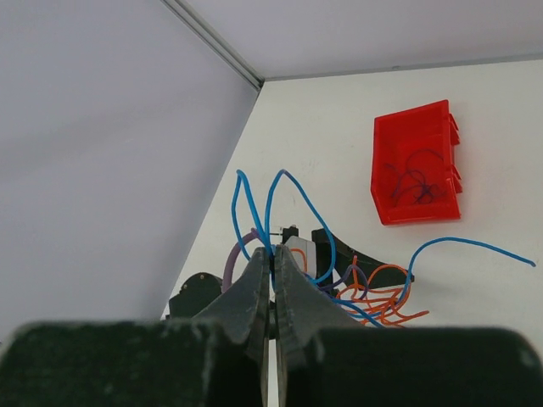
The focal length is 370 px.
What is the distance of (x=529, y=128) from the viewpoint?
21.44 inches

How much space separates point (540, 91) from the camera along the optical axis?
0.556 meters

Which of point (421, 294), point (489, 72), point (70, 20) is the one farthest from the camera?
point (70, 20)

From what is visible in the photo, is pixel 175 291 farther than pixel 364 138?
Yes

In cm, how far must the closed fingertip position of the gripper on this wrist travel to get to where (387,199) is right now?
49.0

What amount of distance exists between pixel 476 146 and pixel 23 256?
83.6cm

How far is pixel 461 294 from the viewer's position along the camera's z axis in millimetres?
513

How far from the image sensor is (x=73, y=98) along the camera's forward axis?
0.719 metres

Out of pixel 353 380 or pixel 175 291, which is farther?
pixel 175 291

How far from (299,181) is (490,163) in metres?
0.357

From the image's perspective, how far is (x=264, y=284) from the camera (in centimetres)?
10.0

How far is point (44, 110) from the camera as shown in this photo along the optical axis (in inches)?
27.07

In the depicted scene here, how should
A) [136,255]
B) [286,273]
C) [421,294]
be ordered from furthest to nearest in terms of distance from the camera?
[136,255], [421,294], [286,273]

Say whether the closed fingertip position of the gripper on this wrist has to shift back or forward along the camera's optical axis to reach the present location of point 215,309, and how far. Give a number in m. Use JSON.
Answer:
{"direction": "back", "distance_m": 0.066}

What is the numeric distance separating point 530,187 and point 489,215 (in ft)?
0.215

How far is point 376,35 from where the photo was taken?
694 millimetres

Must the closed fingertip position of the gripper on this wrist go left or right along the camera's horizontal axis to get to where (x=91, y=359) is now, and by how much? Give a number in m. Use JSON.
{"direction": "left", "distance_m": 0.016}

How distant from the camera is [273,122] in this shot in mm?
914

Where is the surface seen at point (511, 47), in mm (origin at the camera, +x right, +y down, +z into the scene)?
(398, -259, 600)

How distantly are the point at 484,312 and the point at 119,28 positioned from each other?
835mm

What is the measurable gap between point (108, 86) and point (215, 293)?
0.597 meters

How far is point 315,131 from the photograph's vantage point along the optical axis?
81.3cm

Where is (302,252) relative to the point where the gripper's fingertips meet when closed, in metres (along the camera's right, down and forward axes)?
(0.027, 0.025, 0.179)

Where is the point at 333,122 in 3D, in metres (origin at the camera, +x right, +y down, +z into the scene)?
(0.133, -0.175, 0.792)

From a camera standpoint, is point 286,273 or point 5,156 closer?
point 286,273

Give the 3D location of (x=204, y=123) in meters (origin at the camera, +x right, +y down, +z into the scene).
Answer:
(-0.173, -0.205, 0.942)

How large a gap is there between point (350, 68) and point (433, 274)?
0.493 m
